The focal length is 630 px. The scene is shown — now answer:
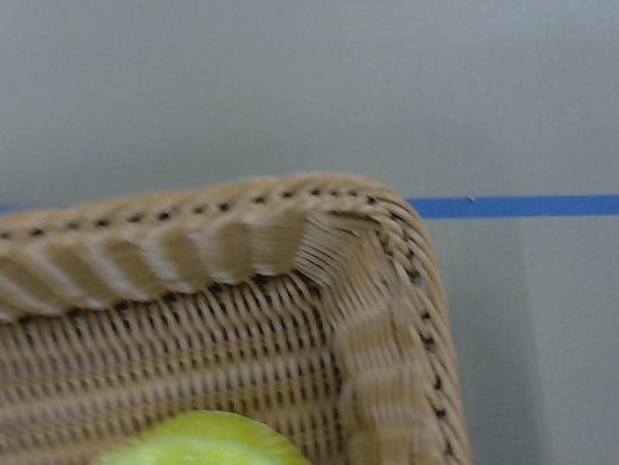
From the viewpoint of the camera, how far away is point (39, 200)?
298mm

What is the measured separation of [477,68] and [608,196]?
0.298ft

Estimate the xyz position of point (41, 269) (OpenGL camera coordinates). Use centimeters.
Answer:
(-10.2, -1.4, -23.9)

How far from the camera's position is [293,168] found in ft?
0.996

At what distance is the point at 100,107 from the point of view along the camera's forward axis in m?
0.303

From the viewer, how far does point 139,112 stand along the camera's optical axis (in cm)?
30.4

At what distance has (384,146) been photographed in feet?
1.005

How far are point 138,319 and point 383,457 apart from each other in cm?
11.9

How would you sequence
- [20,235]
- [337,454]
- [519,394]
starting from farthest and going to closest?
1. [519,394]
2. [337,454]
3. [20,235]

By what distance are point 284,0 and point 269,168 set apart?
0.085 meters

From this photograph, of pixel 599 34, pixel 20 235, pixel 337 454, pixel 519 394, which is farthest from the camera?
pixel 599 34

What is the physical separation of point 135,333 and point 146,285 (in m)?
0.024

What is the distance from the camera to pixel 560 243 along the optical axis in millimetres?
305

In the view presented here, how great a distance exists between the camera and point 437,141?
1.009ft

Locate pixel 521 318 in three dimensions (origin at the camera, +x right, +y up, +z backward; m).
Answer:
(0.102, -0.041, -0.300)

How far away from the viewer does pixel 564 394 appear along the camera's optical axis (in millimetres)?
297

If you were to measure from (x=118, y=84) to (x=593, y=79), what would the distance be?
0.236 meters

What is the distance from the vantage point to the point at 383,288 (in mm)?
243

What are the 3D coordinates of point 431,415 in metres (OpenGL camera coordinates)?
(0.044, -0.065, -0.224)

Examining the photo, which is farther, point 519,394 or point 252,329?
point 519,394

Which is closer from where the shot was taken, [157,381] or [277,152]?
[157,381]

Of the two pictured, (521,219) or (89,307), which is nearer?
(89,307)

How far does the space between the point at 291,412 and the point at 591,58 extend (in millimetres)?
228
